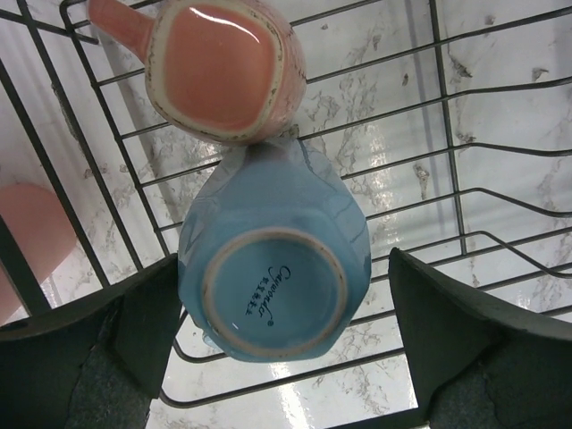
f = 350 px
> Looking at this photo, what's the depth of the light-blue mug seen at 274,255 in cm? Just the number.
10.7
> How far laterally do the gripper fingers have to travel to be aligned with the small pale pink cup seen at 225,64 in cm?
1.9 left
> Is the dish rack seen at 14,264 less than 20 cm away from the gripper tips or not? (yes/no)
Yes
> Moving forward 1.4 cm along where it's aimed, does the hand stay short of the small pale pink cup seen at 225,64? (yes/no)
Yes
